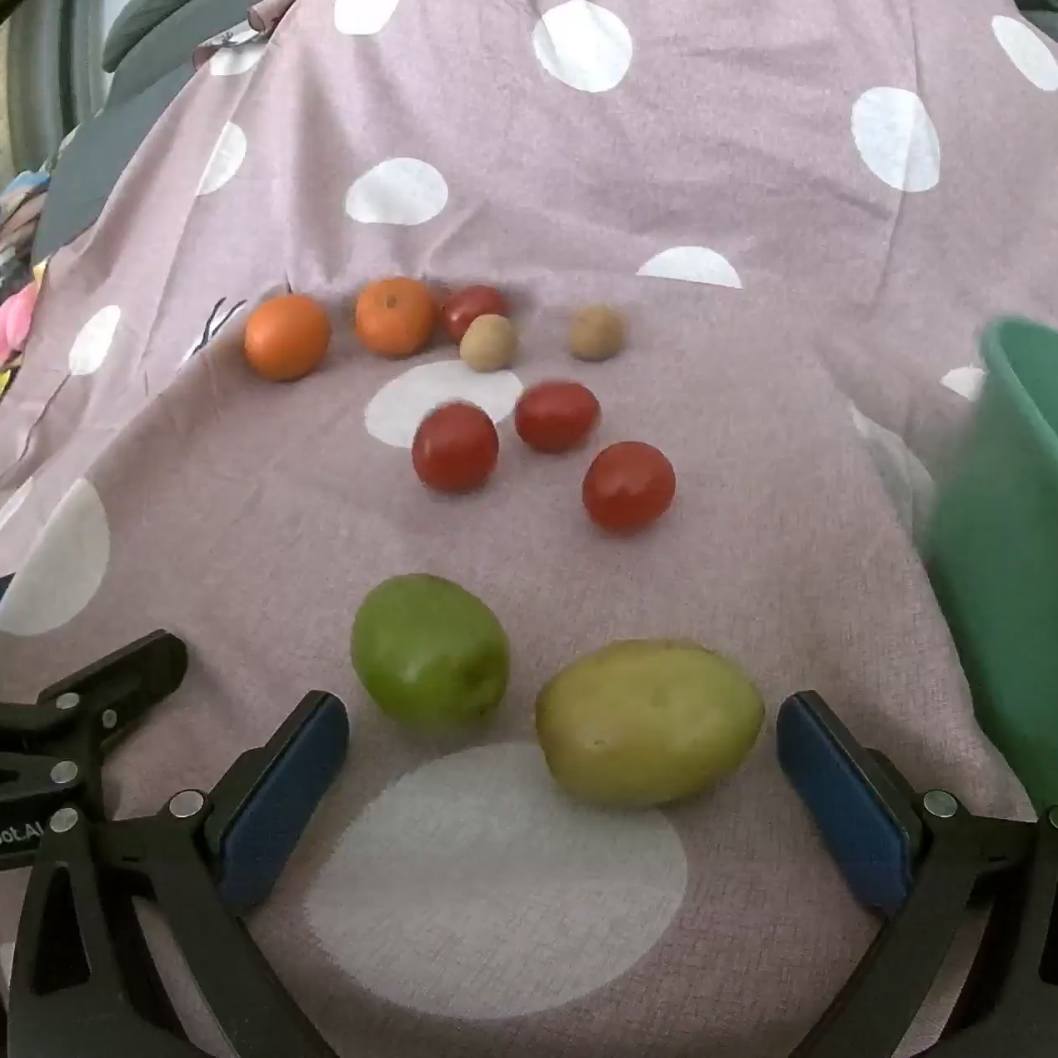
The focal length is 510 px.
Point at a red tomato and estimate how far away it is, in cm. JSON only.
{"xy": [631, 481], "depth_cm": 14.4}
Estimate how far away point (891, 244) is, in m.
0.233
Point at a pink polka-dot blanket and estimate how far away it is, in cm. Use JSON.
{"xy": [806, 183], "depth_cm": 22.6}
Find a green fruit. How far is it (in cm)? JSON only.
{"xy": [640, 721], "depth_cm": 8.6}
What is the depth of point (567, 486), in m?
0.174
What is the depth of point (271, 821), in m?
0.070
